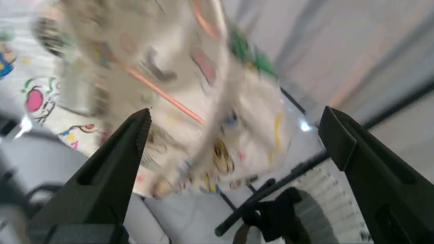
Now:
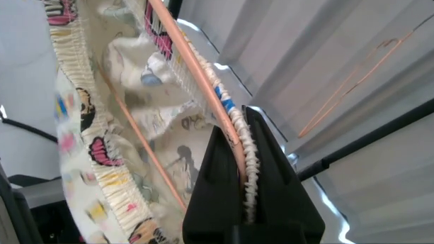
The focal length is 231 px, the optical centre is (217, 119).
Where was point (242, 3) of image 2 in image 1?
out of view
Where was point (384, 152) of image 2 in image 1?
[419, 112]
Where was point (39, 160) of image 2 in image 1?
[64, 170]
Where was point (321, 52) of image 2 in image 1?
[333, 13]
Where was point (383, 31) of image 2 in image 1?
out of view
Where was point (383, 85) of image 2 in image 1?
[410, 38]
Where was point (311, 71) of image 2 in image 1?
[325, 37]
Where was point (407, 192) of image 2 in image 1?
out of view
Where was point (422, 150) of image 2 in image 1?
out of view
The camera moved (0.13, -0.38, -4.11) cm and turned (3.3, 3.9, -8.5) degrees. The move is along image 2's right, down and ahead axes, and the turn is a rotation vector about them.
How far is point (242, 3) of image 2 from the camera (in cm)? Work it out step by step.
Same point in image 1: out of view, so can't triangulate
Estimated depth ~ 121.6 cm
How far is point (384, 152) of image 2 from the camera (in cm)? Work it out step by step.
Same point in image 1: (419, 112)
Lens distortion: too large to triangulate
Estimated depth ~ 90.0 cm
